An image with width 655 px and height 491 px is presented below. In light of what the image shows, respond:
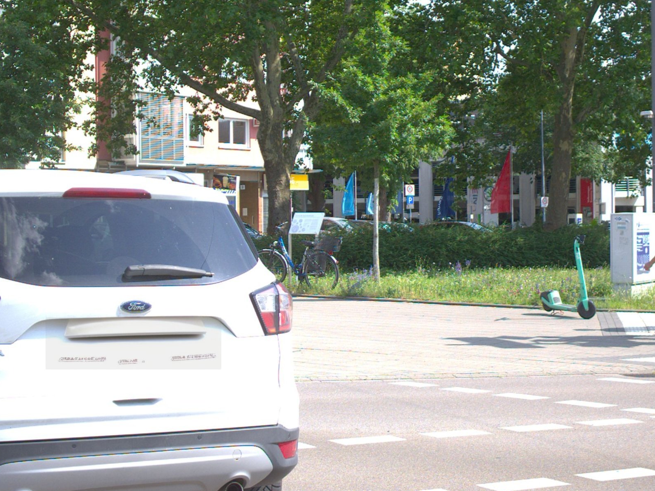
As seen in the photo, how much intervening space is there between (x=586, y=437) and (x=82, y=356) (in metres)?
5.44

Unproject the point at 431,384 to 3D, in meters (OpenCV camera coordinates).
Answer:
(0.97, 1.29, 13.19)

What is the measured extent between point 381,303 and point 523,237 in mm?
16441

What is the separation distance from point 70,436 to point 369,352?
36.5 ft

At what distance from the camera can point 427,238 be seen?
123 feet

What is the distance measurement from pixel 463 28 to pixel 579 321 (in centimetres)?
2524

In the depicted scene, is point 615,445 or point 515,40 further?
point 515,40

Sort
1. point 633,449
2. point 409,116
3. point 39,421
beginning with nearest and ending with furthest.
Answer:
point 39,421 < point 633,449 < point 409,116

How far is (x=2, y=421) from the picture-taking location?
4.84 meters

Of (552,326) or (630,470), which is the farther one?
(552,326)

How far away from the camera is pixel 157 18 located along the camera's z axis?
1564 inches

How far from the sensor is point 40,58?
30.6m

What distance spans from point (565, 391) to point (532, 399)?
29.8 inches

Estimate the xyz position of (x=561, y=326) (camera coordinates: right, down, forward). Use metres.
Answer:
(3.08, 1.06, 18.50)

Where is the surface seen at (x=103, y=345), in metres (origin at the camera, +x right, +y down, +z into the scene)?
(-0.81, 0.36, 5.06)

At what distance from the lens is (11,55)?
33.7m

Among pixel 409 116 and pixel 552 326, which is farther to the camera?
pixel 409 116

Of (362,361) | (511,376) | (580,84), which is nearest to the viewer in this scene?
(511,376)

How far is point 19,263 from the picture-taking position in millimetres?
4920

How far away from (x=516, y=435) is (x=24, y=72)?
75.9 ft

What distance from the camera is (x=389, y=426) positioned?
10.1 metres

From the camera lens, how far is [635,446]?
361 inches

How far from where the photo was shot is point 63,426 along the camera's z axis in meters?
4.90
